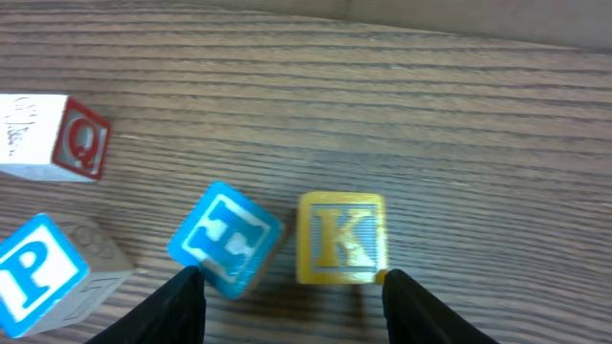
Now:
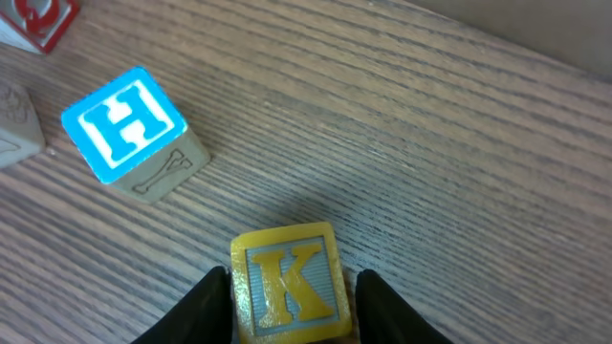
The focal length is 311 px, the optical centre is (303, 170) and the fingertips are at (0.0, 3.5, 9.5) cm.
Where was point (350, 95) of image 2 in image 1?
[386, 133]
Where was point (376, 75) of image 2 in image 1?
[401, 106]
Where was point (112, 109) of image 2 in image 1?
[208, 228]
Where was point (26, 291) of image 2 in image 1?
out of view
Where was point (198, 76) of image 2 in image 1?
[245, 157]
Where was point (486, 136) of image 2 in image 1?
[514, 133]
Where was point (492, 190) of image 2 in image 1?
[535, 181]
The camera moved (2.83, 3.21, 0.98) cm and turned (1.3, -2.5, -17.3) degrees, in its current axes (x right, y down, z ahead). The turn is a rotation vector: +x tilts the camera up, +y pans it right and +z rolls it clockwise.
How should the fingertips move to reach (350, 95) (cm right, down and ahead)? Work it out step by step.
Same point in image 1: (386, 133)
Lens distortion: small
With the camera's turn undone = (386, 133) rotated by (-1.3, 2.5, 17.3) degrees = (407, 168)
Parallax in y = 168 − 95 = 73 px
Pixels from centre = 168 − 170 = -2 px
Depth = (focal length × move down − pixels from centre × move ahead) ÷ parallax = (311 × 3.21 − (-2) × 0.98) ÷ 73 = (998.31 − (-1.96)) ÷ 73 = 1000.27 ÷ 73 = 13.7 cm
Right of the camera = (x − centre x) × depth ÷ focal length = (350 − 303) × 13.7 ÷ 311 = 2.1 cm
Down from the camera = (y − centre y) × depth ÷ focal length = (95 − 170) × 13.7 ÷ 311 = -3.3 cm
From the fingertips = (right, down, depth) − fingertips = (2.1, -3.3, 13.7) − (0.0, 3.5, 9.5) = (2.1, -6.8, 4.2) cm
If I closed now, would that point be between the fingertips? no
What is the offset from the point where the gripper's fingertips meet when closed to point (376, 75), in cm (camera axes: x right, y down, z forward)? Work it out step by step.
Same point in image 1: (401, 106)
Lens distortion: small
With the camera's turn undone = (401, 106) rotated by (-1.3, 2.5, 17.3) degrees = (429, 147)
Parallax in y = 147 − 75 = 72 px
Pixels from centre = 147 − 170 = -23 px
Depth = (focal length × move down − pixels from centre × move ahead) ÷ parallax = (311 × 3.21 − (-23) × 0.98) ÷ 72 = (998.31 − (-22.54)) ÷ 72 = 1020.85 ÷ 72 = 14.2 cm
Right of the camera = (x − centre x) × depth ÷ focal length = (376 − 303) × 14.2 ÷ 311 = 3.3 cm
Down from the camera = (y − centre y) × depth ÷ focal length = (75 − 170) × 14.2 ÷ 311 = -4.3 cm
From the fingertips = (right, down, depth) − fingertips = (3.3, -4.3, 14.2) − (0.0, 3.5, 9.5) = (3.3, -7.8, 4.7) cm
If I closed now, would that point be between the fingertips? no
